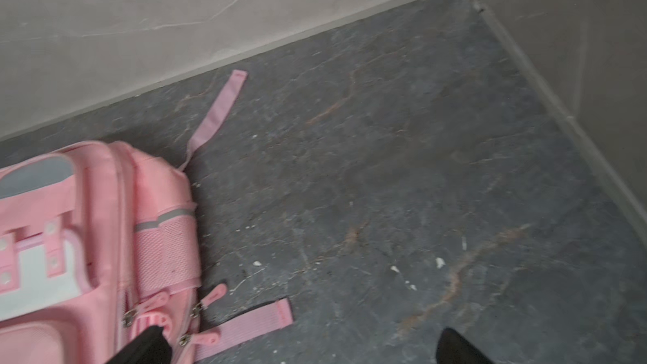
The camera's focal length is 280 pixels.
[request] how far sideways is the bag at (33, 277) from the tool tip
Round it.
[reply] 0.28 m left
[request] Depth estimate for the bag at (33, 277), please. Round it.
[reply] approximately 0.29 m
